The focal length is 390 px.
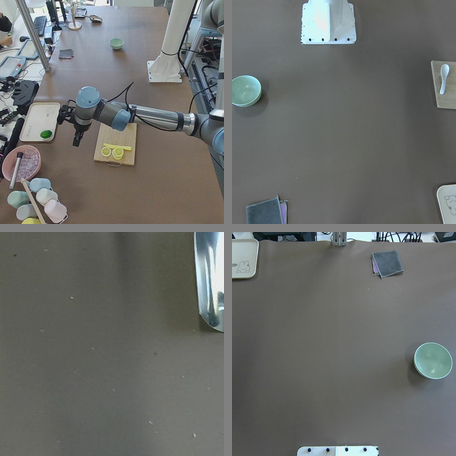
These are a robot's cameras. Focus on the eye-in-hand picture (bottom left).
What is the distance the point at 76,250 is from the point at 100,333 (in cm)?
8.5

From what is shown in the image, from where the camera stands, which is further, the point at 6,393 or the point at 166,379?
the point at 6,393

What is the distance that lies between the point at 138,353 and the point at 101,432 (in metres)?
0.082

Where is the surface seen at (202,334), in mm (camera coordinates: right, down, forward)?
(85, -9, 367)

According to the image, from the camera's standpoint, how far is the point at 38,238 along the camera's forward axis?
393 millimetres

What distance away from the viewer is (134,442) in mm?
377

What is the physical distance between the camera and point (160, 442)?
0.373 meters

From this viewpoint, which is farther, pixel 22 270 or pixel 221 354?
pixel 22 270

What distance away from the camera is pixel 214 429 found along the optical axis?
1.199 ft

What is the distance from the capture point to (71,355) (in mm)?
387

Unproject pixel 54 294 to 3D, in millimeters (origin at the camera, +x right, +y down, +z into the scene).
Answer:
(-55, -48, 390)

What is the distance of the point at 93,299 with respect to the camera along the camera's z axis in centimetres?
38.4

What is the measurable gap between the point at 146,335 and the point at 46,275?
11.4 centimetres

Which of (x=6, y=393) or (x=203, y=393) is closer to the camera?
(x=203, y=393)

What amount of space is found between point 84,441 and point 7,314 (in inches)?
5.68

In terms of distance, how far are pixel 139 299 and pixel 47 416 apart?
14.2 cm

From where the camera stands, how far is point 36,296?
1.289 ft

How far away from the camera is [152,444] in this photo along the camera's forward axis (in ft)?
1.230

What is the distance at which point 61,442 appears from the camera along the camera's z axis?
1.274 ft

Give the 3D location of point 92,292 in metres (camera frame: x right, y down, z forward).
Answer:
(-0.019, -0.050, 0.384)

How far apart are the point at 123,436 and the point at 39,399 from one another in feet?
0.290
